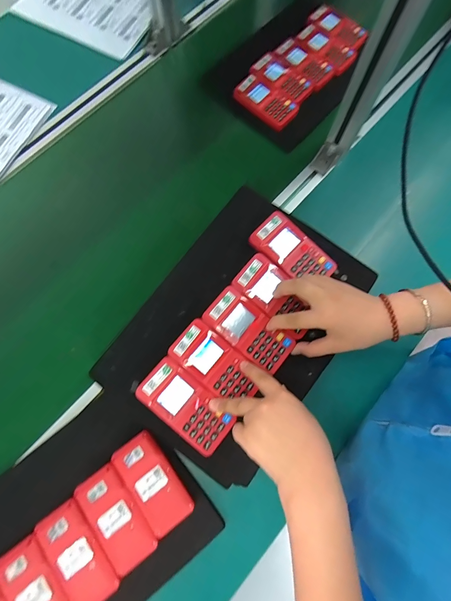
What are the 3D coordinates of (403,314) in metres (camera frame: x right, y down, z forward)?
(0.210, 0.017, 0.350)

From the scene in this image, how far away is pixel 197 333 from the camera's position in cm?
38.4

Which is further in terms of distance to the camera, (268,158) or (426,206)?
(426,206)

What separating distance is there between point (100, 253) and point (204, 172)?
35.8cm

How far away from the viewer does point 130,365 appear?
39.8 centimetres

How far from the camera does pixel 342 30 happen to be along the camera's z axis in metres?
0.610

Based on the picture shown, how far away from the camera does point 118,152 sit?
0.712 meters

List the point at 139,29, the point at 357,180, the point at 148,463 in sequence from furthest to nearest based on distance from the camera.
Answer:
1. the point at 139,29
2. the point at 357,180
3. the point at 148,463

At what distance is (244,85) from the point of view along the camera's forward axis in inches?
22.51

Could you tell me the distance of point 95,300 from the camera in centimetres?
81.8

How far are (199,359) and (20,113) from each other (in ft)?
1.974

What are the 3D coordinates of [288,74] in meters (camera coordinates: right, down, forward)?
(0.124, -0.445, 0.583)

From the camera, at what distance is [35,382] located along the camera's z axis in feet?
2.280

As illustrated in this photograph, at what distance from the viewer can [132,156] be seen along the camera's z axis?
0.714 m

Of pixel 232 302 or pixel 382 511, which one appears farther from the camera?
pixel 232 302

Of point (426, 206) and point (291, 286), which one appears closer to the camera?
point (291, 286)

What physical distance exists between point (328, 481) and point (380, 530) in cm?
6.6

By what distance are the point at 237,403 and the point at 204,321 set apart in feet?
0.361

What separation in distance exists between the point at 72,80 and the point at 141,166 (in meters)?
0.209

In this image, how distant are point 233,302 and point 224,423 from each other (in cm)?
15.3

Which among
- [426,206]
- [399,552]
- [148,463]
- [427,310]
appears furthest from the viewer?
[426,206]

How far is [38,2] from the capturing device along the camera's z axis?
2.100 feet

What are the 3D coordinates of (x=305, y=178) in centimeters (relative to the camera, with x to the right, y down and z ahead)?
(15.5, -23.6, 57.4)
